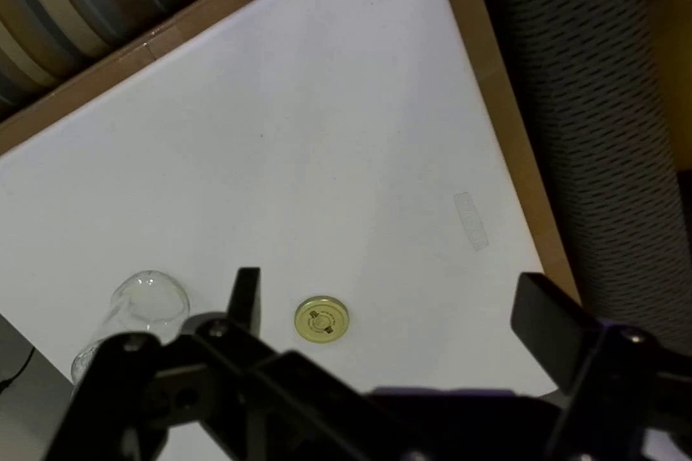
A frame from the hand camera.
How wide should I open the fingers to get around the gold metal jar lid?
about 67 mm
